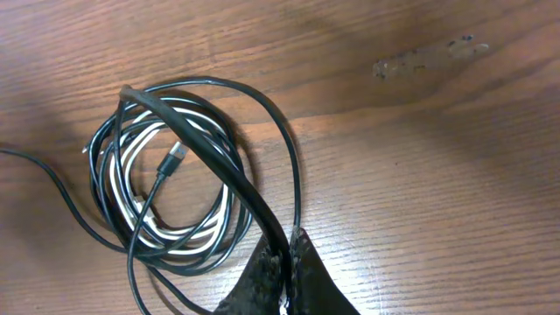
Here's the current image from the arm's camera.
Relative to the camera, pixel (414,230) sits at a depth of 210 mm.
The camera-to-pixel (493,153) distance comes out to 203 mm.
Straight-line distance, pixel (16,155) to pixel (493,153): 424 mm.
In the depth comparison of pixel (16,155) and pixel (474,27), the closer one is pixel (474,27).
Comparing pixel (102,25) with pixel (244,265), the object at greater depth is pixel (102,25).
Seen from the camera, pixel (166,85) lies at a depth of 250 mm.
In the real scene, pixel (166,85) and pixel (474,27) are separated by 250 mm, point to point.
